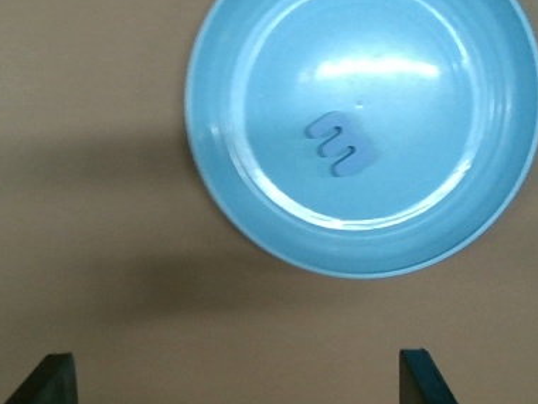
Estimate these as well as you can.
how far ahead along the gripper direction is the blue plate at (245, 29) Roughly 0.164 metres.
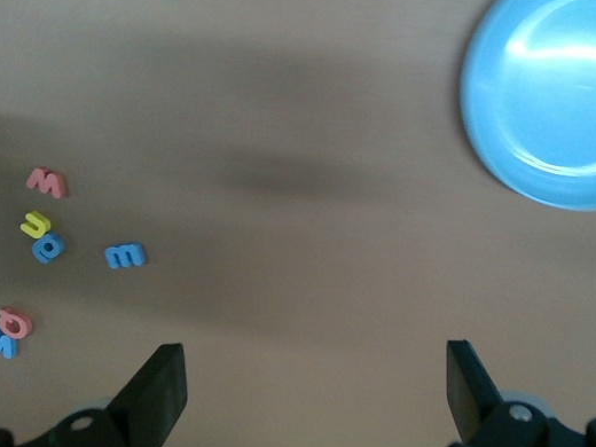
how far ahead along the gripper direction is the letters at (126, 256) Roughly 0.283 metres.
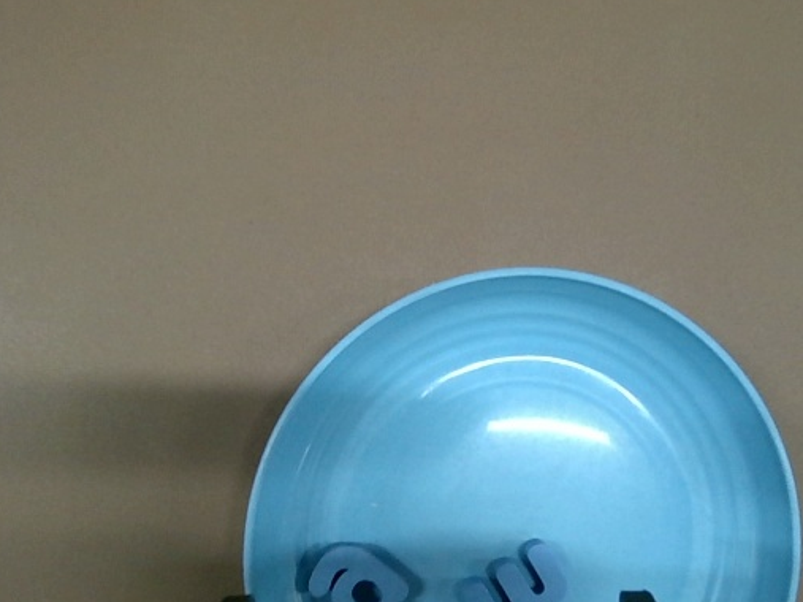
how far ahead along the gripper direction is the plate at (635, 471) Roughly 0.075 metres.
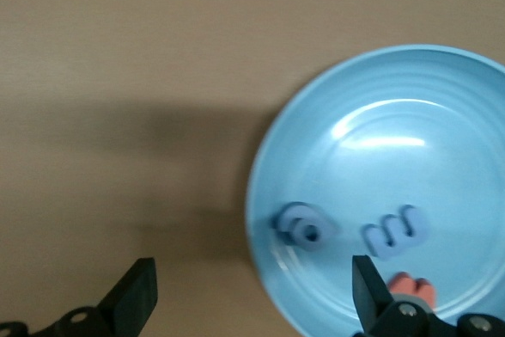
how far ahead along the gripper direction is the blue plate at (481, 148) Roughly 0.052 metres.
